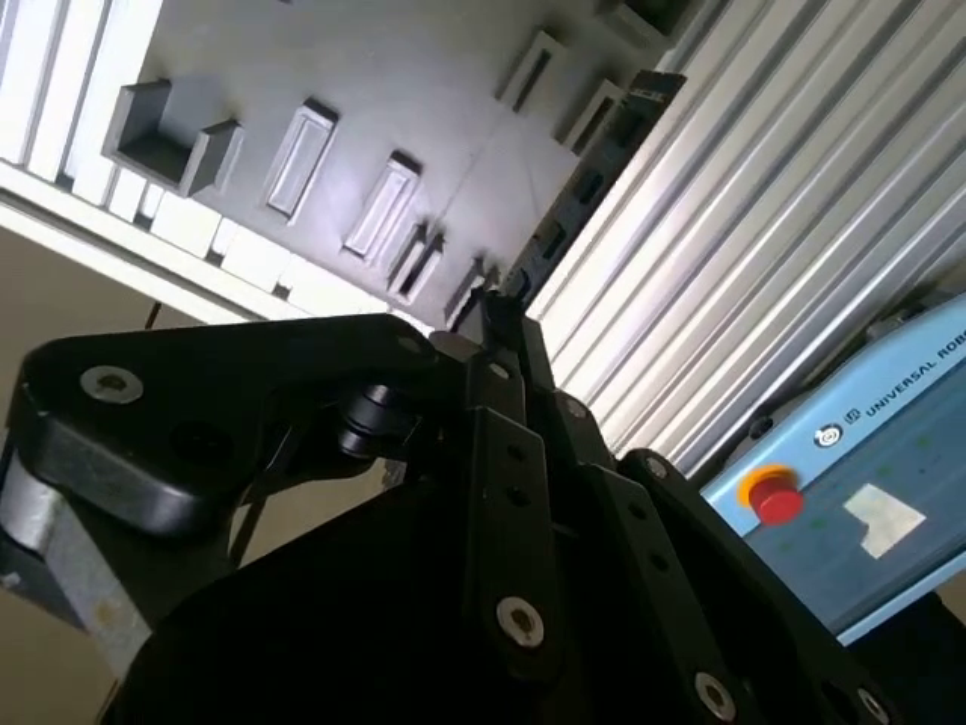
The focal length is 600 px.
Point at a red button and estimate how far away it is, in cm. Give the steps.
Location: (776, 499)
Edge pixels: (765, 479), (788, 521)
Span in pixels = √((788 − 765)² + (521 − 479)²) = 48 px
True span ≈ 3.0 cm
Depth = focal length × true span ÷ span in pixels = 600 × 3.0 ÷ 48 = 37.5 cm
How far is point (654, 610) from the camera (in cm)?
7.1
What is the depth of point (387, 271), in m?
0.33
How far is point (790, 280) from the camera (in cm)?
35.3
